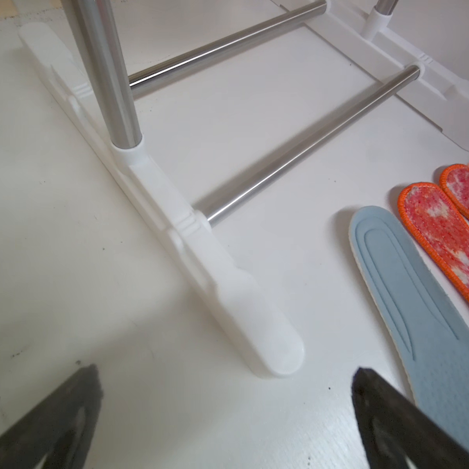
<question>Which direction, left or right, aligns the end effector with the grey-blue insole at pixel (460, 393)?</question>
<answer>right</answer>
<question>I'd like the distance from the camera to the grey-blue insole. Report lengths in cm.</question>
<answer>20.4 cm</answer>
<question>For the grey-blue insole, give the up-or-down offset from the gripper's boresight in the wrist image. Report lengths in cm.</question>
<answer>down 10.9 cm</answer>
